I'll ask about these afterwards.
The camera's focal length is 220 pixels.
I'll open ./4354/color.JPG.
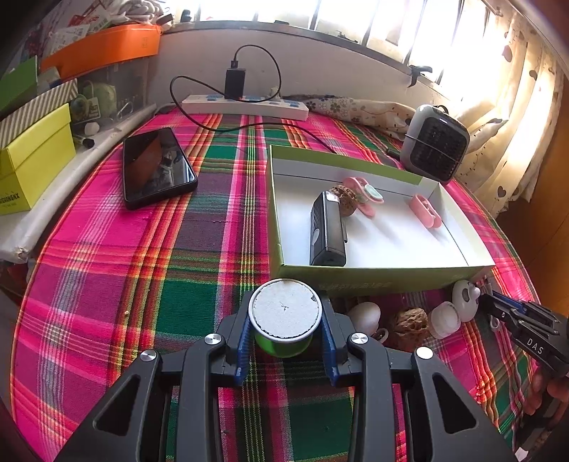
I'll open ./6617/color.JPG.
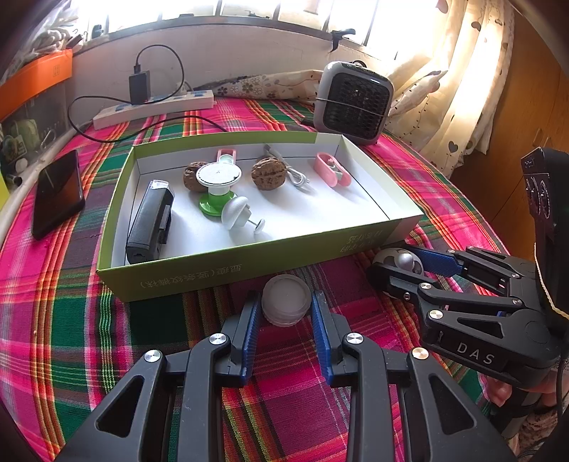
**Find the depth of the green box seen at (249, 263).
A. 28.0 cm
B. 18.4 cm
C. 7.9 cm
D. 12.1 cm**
D.

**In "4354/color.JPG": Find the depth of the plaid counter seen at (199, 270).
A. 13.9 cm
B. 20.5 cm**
A.

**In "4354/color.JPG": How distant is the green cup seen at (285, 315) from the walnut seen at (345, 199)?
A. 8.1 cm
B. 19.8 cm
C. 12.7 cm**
C.

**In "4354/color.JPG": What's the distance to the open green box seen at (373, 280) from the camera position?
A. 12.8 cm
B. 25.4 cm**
A.

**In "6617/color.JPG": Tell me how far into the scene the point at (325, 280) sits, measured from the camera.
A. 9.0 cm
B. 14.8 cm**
B.

